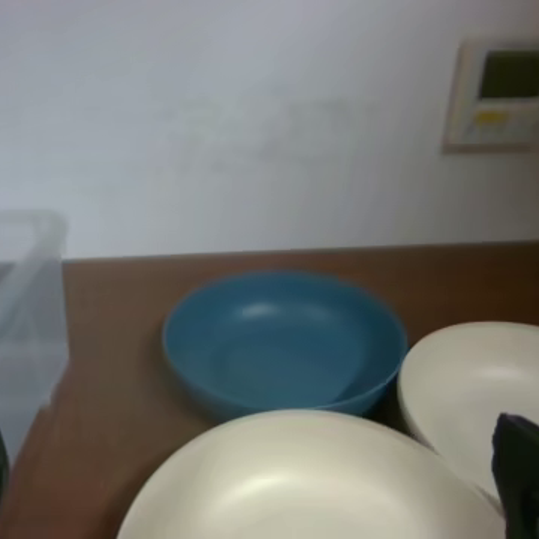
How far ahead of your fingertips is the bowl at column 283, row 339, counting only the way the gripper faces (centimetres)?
Around 32.5 centimetres
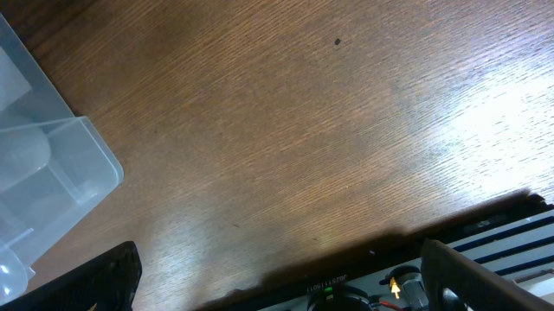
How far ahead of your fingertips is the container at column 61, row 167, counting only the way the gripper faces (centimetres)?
Around 18.5 centimetres
